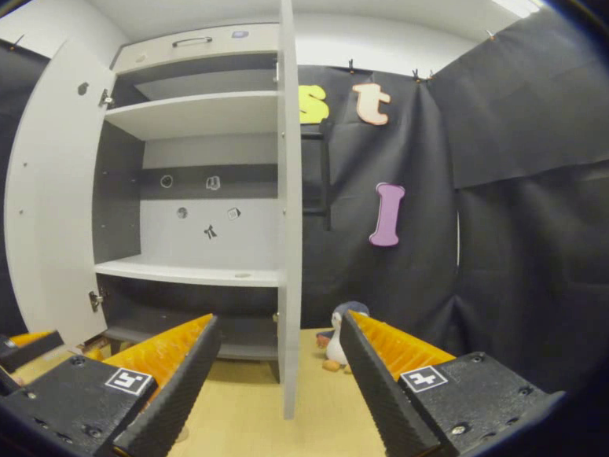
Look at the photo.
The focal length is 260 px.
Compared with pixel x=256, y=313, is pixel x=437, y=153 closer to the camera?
no
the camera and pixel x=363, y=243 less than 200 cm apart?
yes
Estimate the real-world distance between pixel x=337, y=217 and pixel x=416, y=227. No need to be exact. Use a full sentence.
The real-world distance between pixel x=337, y=217 and pixel x=416, y=227 is approximately 39 cm.
